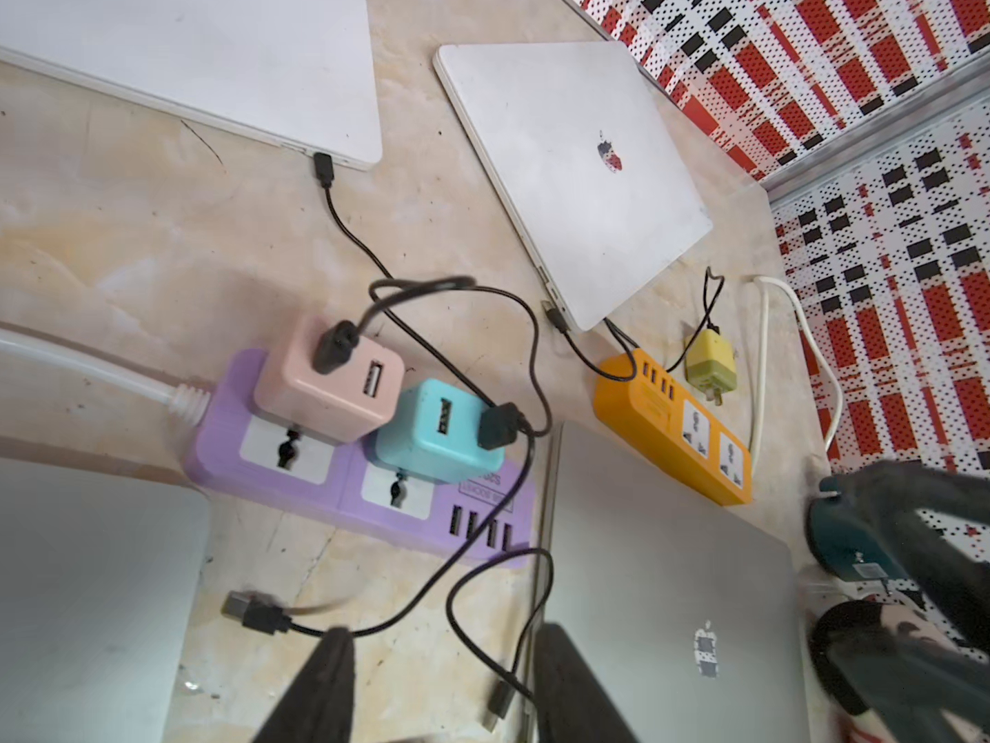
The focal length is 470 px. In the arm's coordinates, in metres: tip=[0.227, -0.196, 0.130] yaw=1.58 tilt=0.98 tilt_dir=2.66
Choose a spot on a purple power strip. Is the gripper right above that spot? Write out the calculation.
Purple power strip: at (335, 503)
Going straight down, the gripper lands at: (275, 614)
Gap right in the picture ~ 0.011 m
Gap up in the picture ~ 0.038 m
Picture right, in the arm's axes = (cos(yaw), sin(yaw)) = (cos(1.58), sin(1.58)) = (-0.009, 1.000)
Picture up, in the arm's axes = (-sin(yaw), cos(yaw)) = (-1.000, -0.009)
Move = gap right * picture right + gap up * picture up = 0.011 * (-0.009, 1.000) + 0.038 * (-1.000, -0.009) = (-0.038, 0.011) m
Goal = tip + move = (0.227, -0.196) + (-0.038, 0.011) = (0.189, -0.185) m
Length of the move = sqrt((-0.038)**2 + 0.011**2) = 0.040 m
Lined up (within 0.02 m)? 0.040 >= 0.02, so no
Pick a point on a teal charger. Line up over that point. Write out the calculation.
Teal charger: at (427, 442)
Going straight down, the gripper lands at: (275, 614)
Gap right in the picture ~ 0.024 m
Gap up in the picture ~ 0.053 m
Picture right, in the arm's axes = (cos(yaw), sin(yaw)) = (cos(1.58), sin(1.58)) = (-0.009, 1.000)
Picture up, in the arm's axes = (-sin(yaw), cos(yaw)) = (-1.000, -0.009)
Move = gap right * picture right + gap up * picture up = 0.024 * (-0.009, 1.000) + 0.053 * (-1.000, -0.009) = (-0.053, 0.024) m
Goal = tip + move = (0.227, -0.196) + (-0.053, 0.024) = (0.174, -0.172) m
Length of the move = sqrt((-0.053)**2 + 0.024**2) = 0.058 m
Lined up to begin with (within 0.02 m)? 0.058 >= 0.02, so no
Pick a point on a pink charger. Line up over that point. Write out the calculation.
Pink charger: at (340, 405)
Going straight down, the gripper lands at: (275, 614)
Gap right in the picture ~ -0.007 m (measured in the arm's xy plane; from this camera angle, the point appears right of the landing spot)
Gap up in the picture ~ 0.061 m
Picture right, in the arm's axes = (cos(yaw), sin(yaw)) = (cos(1.58), sin(1.58)) = (-0.009, 1.000)
Picture up, in the arm's axes = (-sin(yaw), cos(yaw)) = (-1.000, -0.009)
Move = gap right * picture right + gap up * picture up = -0.007 * (-0.009, 1.000) + 0.061 * (-1.000, -0.009) = (-0.061, -0.008) m
Goal = tip + move = (0.227, -0.196) + (-0.061, -0.008) = (0.166, -0.204) m
Length of the move = sqrt((-0.061)**2 + (-0.008)**2) = 0.062 m
Lined up to begin with (within 0.02 m)? 0.062 >= 0.02, so no
